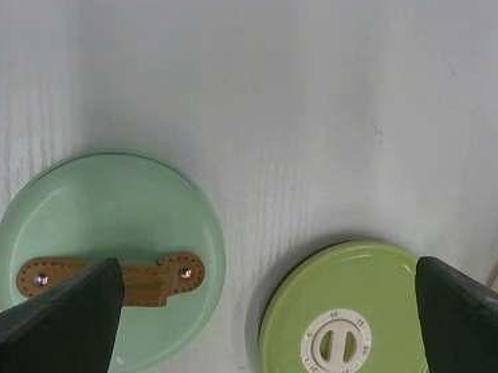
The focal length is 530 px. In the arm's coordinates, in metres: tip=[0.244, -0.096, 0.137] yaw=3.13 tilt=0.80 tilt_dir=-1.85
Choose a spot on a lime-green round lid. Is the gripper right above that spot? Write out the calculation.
Lime-green round lid: at (341, 345)
Spot straight below the gripper: (206, 215)
Gap right in the image ≈ 0.076 m
Gap up in the image ≈ -0.077 m
Image right, in the arm's axes = (cos(yaw), sin(yaw)) = (cos(3.13), sin(3.13)) = (-1.000, 0.012)
Image up, in the arm's axes = (-sin(yaw), cos(yaw)) = (-0.012, -1.000)
Move = gap right · image right + gap up · image up = 0.076 · (-1.000, 0.012) + (-0.077) · (-0.012, -1.000) = (-0.075, 0.078) m
Goal = tip + move = (0.244, -0.096) + (-0.075, 0.078) = (0.169, -0.018) m
Distance to move = √((-0.075)² + 0.078²) = 0.108 m
Lined up (within 0.02 m)? 0.108 ≥ 0.02, so no
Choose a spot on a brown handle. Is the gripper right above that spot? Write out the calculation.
Brown handle: at (177, 274)
Spot straight below the gripper: (206, 215)
Gap right in the image ≈ -0.015 m
Gap up in the image ≈ -0.025 m
Image right, in the arm's axes = (cos(yaw), sin(yaw)) = (cos(3.13), sin(3.13)) = (-1.000, 0.012)
Image up, in the arm's axes = (-sin(yaw), cos(yaw)) = (-0.012, -1.000)
Move = gap right · image right + gap up · image up = -0.015 · (-1.000, 0.012) + (-0.025) · (-0.012, -1.000) = (0.015, 0.025) m
Goal = tip + move = (0.244, -0.096) + (0.015, 0.025) = (0.259, -0.071) m
Distance to move = √(0.015² + 0.025²) = 0.029 m
Lined up (within 0.02 m)? 0.029 ≥ 0.02, so no
